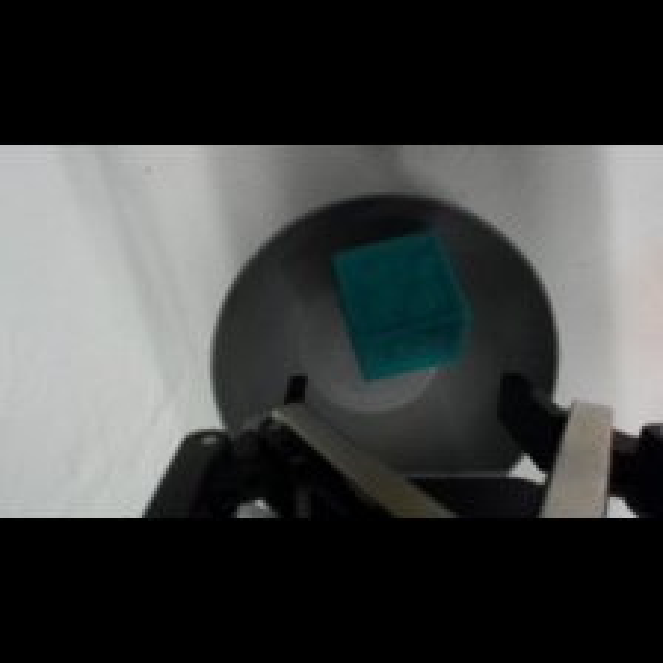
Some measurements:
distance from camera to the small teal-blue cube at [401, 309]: 16.9 cm
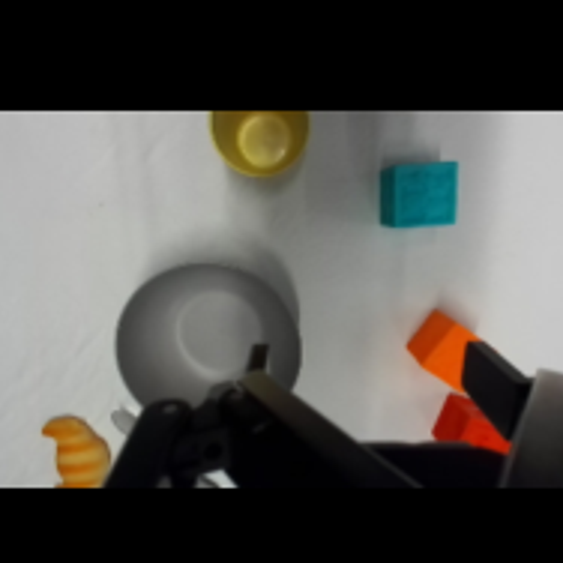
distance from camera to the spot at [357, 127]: 36.4 cm
